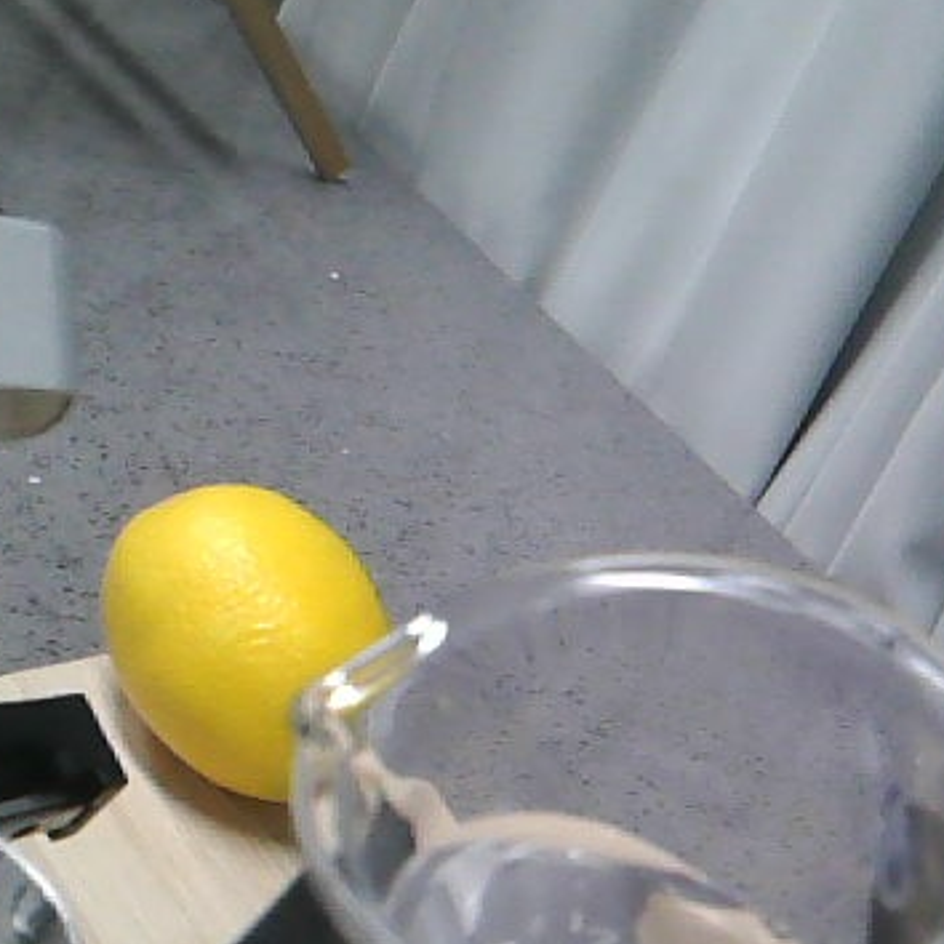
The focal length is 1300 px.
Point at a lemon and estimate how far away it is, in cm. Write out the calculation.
Position in the image: (249, 630)
Edges: (158, 738), (302, 504)
Size in pixels = √((302 - 158)² + (738 - 504)²) = 275 px
Real size ≈ 6.7 cm
Distance = focal length · real size / size in pixels = 1300 · 6.7 / 275 = 31.7 cm
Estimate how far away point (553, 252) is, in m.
0.775
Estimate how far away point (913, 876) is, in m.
0.098
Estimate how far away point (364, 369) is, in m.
0.593
